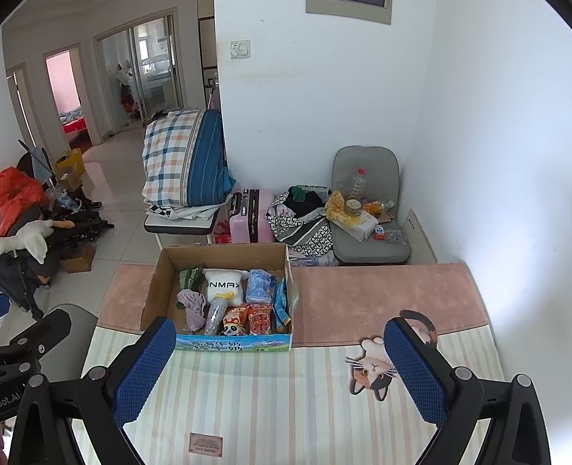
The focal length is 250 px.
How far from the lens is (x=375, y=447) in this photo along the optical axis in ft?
1.14

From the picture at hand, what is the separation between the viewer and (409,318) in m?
0.57

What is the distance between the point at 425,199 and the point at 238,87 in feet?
3.14

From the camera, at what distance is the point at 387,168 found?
46.30 inches

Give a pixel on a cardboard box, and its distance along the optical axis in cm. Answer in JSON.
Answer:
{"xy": [153, 292], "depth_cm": 50.8}

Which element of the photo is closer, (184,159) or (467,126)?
(467,126)

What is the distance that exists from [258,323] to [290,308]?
8.0 cm

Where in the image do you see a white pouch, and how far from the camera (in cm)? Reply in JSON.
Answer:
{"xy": [222, 284], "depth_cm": 56.8}

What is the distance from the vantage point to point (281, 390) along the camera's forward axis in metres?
0.45

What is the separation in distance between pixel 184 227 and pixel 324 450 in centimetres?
112.1

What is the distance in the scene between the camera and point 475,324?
0.54m

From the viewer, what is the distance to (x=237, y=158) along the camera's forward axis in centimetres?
122.0

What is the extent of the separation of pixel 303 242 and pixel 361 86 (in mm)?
768

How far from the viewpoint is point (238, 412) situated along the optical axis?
0.41 meters

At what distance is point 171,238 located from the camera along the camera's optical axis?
1.69m

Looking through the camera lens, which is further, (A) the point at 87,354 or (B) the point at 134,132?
(B) the point at 134,132

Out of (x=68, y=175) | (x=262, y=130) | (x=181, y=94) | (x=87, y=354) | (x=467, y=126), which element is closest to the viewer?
(x=87, y=354)

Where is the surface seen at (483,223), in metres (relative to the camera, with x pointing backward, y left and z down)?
(-0.620, -0.627, -0.037)

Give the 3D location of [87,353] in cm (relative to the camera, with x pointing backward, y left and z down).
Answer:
(-45.3, 52.5, 31.3)

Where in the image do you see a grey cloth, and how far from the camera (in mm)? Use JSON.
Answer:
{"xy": [195, 306], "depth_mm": 516}
